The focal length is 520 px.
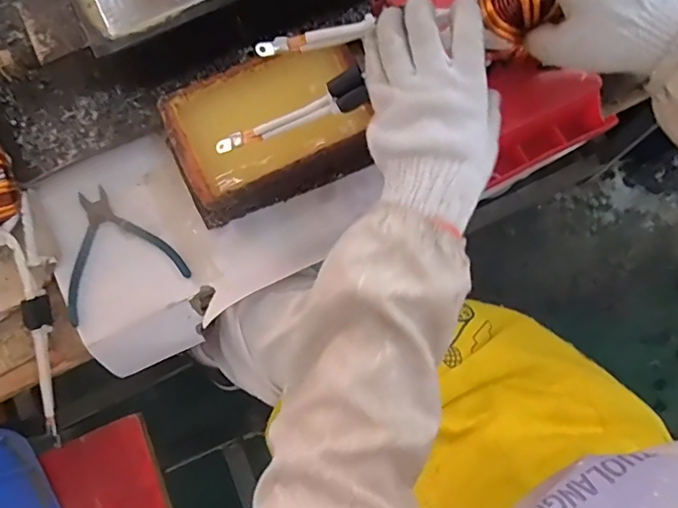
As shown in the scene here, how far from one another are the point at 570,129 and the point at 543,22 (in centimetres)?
13.4

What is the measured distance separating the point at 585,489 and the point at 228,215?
404 mm

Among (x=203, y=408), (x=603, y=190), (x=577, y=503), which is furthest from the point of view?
(x=603, y=190)

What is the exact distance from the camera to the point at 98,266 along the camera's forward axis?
0.555 m

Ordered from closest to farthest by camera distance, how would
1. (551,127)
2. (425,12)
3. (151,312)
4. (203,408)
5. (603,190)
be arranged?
(425,12), (551,127), (151,312), (203,408), (603,190)

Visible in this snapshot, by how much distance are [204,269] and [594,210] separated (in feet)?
3.964

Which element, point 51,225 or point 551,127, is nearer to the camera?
point 551,127

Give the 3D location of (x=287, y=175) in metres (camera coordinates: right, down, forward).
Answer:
(-0.051, -0.078, 0.517)

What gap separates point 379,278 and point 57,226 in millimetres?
410

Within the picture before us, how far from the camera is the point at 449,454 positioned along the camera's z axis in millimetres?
442

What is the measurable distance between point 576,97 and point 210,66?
1.321 feet

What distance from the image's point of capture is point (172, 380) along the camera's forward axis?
126.6 centimetres

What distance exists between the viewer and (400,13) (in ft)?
1.260

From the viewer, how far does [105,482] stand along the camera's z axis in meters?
0.572

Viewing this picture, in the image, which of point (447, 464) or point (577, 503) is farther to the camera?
point (447, 464)

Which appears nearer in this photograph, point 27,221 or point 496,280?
point 27,221

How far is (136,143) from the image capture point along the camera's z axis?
1.923 feet

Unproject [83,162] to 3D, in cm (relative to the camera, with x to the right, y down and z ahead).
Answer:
(-28.5, -10.2, 58.4)

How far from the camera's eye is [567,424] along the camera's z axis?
1.405 feet

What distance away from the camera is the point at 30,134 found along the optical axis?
1.959 feet

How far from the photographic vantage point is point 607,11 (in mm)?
342

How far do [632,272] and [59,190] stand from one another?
4.368 ft

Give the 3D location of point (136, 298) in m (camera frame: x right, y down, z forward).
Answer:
(-0.210, 0.046, 0.543)
